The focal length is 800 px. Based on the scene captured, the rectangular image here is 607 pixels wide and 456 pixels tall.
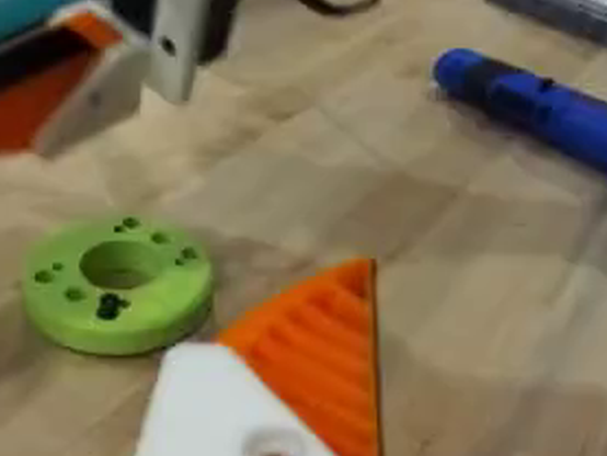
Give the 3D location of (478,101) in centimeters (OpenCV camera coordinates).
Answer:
(13.8, -9.9, 62.0)

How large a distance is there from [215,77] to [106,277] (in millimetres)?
245

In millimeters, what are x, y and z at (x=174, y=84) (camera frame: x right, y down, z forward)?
(-52, -58, 335)

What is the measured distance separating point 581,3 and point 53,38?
630 mm

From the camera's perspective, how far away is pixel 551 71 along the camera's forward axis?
2.348 ft

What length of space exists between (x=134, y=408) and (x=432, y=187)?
26.1cm

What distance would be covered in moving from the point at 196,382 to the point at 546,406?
295 mm

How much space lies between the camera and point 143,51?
12.96 inches

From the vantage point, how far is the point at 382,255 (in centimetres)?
46.2

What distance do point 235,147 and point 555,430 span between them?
0.914 feet

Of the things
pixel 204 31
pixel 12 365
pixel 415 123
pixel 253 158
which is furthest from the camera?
pixel 415 123

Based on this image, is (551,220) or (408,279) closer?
(408,279)

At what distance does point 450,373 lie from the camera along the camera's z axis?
1.286 feet

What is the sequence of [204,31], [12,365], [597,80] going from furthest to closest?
[597,80] → [12,365] → [204,31]

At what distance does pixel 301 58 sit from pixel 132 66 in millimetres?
347

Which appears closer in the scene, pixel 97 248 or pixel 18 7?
pixel 97 248

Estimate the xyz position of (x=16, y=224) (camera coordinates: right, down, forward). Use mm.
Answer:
(-153, -1, 445)

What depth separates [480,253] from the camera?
0.48m

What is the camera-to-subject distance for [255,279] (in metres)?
0.43

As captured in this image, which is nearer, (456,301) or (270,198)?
(456,301)

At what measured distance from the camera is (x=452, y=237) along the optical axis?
1.592 feet

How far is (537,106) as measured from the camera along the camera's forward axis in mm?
585

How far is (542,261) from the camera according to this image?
478 millimetres
